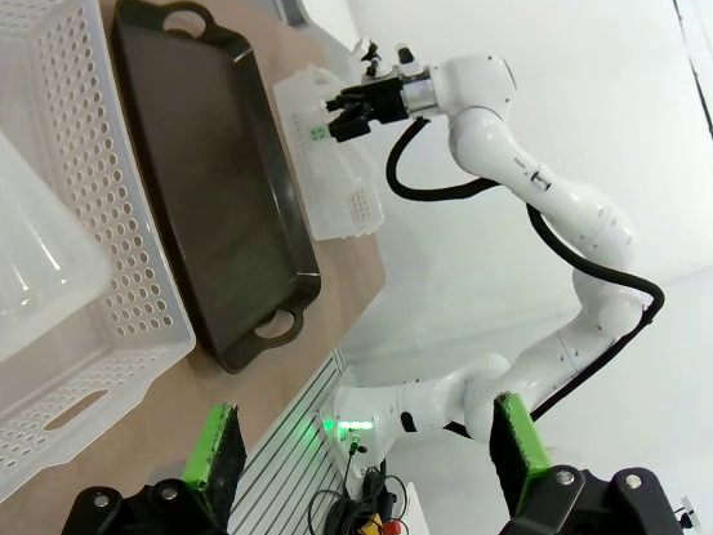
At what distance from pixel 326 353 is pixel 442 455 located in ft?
4.372

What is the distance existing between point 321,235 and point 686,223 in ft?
4.662

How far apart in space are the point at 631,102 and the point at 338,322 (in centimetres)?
134.7

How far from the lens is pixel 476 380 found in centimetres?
96.0

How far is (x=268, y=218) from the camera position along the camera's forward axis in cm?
61.7

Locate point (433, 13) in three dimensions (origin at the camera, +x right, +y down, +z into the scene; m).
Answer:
(0.284, -0.926, 1.516)

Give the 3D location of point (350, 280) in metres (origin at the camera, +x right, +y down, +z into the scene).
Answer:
(-0.012, 0.024, 0.866)

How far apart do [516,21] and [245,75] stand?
49.57 inches

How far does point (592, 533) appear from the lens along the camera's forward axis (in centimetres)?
8.7

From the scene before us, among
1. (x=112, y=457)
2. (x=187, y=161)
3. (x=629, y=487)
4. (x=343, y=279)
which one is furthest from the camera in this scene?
(x=343, y=279)

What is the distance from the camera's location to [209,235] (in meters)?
0.477

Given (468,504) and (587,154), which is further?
(468,504)

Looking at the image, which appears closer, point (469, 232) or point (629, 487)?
point (629, 487)

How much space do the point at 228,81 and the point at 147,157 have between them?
0.800 feet

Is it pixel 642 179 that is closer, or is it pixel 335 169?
pixel 335 169

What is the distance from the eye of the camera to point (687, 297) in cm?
143.3

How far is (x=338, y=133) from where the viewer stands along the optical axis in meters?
0.728

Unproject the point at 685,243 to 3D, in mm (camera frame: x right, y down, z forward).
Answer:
(1213, -93, 1422)

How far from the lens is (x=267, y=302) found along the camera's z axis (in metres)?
0.564

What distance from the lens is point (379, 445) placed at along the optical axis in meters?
1.024

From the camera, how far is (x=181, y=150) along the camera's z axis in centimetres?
45.6

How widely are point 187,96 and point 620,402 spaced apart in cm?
183.7

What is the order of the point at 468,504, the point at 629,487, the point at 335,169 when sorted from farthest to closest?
the point at 468,504, the point at 335,169, the point at 629,487
